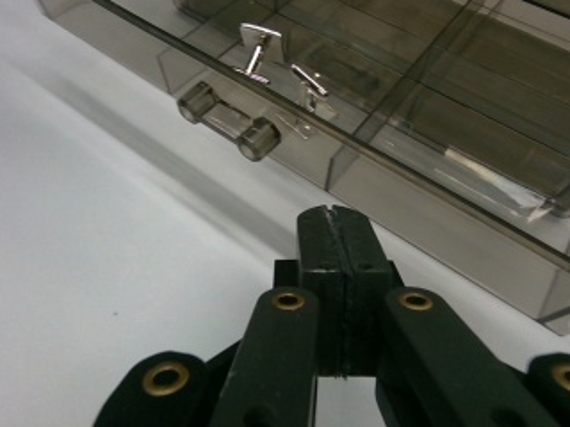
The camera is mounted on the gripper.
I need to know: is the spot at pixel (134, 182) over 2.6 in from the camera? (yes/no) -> yes
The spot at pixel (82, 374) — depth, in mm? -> 120 mm
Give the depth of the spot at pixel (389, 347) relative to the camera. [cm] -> 6.5 cm
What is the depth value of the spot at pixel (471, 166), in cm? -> 17.5 cm
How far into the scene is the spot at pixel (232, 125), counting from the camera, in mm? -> 120 mm
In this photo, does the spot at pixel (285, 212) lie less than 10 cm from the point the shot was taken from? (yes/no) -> no
